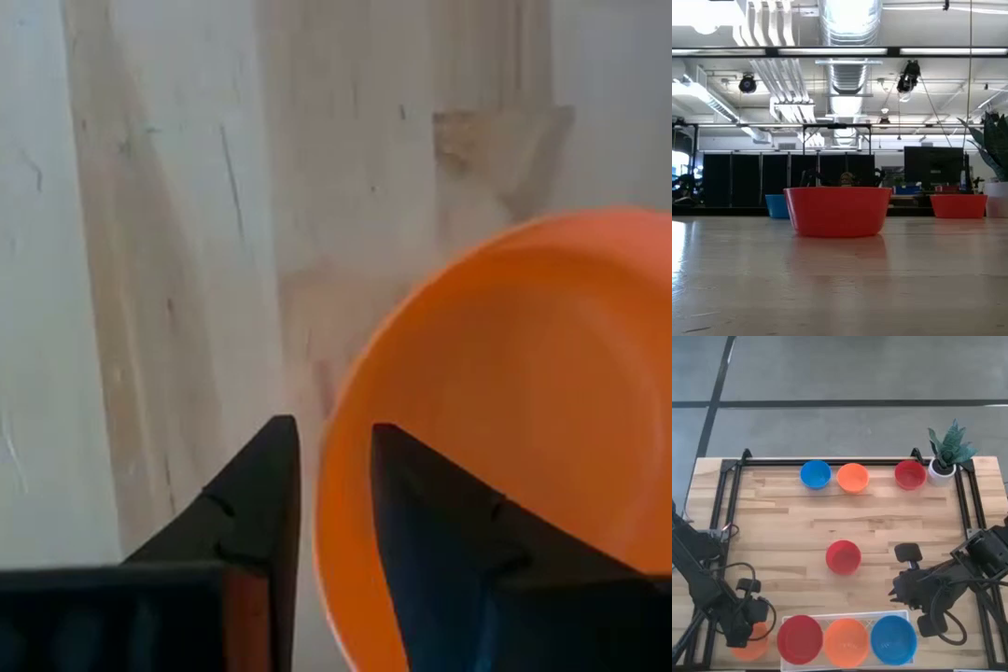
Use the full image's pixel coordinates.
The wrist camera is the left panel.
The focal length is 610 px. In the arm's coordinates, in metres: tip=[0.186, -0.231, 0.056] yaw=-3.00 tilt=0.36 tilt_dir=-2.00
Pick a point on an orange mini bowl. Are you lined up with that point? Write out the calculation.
Orange mini bowl: at (581, 411)
Spot straight below the gripper: (286, 404)
Error right in the picture: about 0.077 m
Error up in the picture: about -0.002 m
Picture right, in the arm's axes = (cos(yaw), sin(yaw)) = (cos(-3.00), sin(-3.00)) = (-0.990, -0.141)
Picture up, in the arm's axes = (-sin(yaw), cos(yaw)) = (0.141, -0.990)
Move = error right * picture right + error up * picture up = 0.077 * (-0.990, -0.141) + (-0.002) * (0.141, -0.990) = (-0.077, -0.009) m
Goal = tip + move = (0.186, -0.231) + (-0.077, -0.009) = (0.109, -0.240) m
Length of the move = sqrt((-0.077)^2 + (-0.009)^2) = 0.078 m
Lined up (within 0.02 m)? 0.078 >= 0.02, so no
